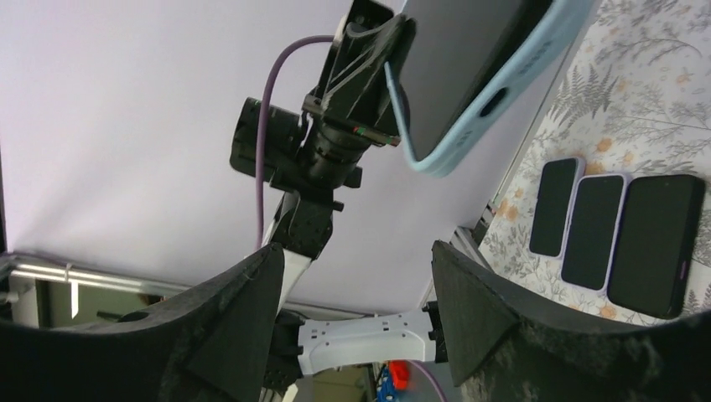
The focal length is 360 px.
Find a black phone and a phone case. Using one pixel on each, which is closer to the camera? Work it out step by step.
Black phone: pixel (665, 197), depth ≈ 38.3 cm
Phone case: pixel (581, 165), depth ≈ 50.6 cm
Compare the depths: 38.3 < 50.6
Closer: black phone
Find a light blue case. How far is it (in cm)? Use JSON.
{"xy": [556, 29], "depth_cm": 9.8}
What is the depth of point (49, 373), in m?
0.042
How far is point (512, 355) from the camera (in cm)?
7.2
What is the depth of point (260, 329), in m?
0.115
